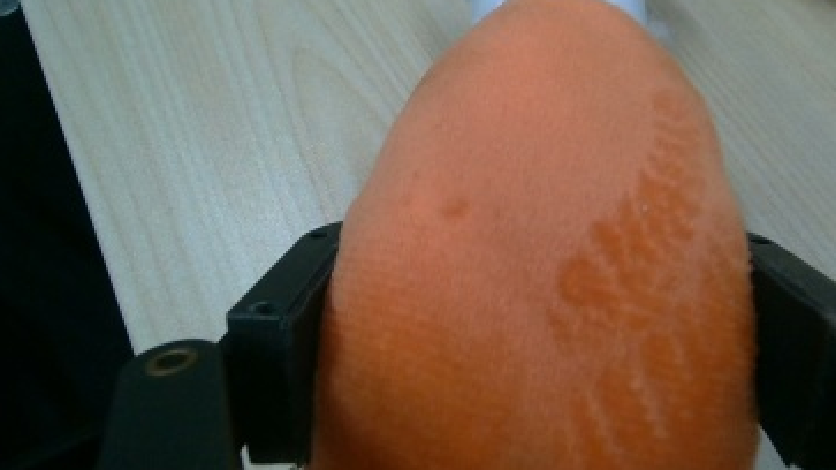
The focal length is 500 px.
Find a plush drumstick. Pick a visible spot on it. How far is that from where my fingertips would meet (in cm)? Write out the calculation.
Where the fingertips would meet: at (520, 243), depth ~ 11.2 cm
Plush drumstick: at (537, 353), depth ~ 6.0 cm
Forward = object depth - fingertip depth = 6.0 - 11.2 = -5.2 cm
Right of the fingertips ~ -0.2 cm
Down from the fingertips ~ 1.0 cm
Total distance = sqrt(forward**2 + right**2 + down**2) = sqrt((-5.2)**2 + (-0.2)**2 + 1.0**2) = 5.3 cm
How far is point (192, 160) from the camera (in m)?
0.13
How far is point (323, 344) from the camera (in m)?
0.07
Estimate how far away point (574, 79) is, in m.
0.07
